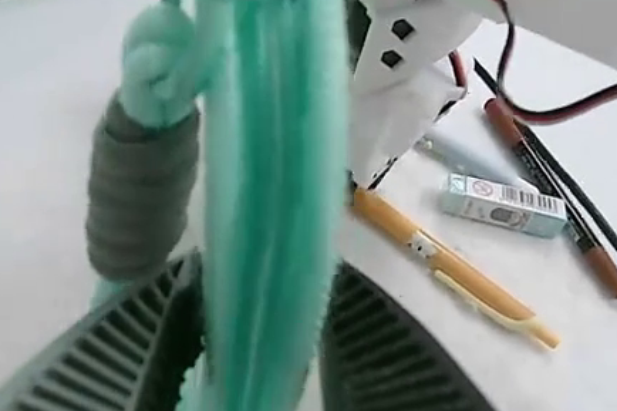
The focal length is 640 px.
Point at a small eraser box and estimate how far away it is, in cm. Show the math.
Pixel: (503, 202)
Opposite edges: (443, 191), (566, 221)
Size in the image = sqrt((566 - 443)^2 + (221 - 191)^2) = 127 px
True size: about 6.2 cm
Distance from the camera = focal length * true size / size in the image = 640 * 6.2 / 127 = 31.2 cm
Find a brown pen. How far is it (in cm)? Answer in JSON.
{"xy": [604, 268], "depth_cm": 31.5}
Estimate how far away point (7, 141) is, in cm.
35.2
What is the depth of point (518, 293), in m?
0.306
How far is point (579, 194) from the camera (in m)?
0.356
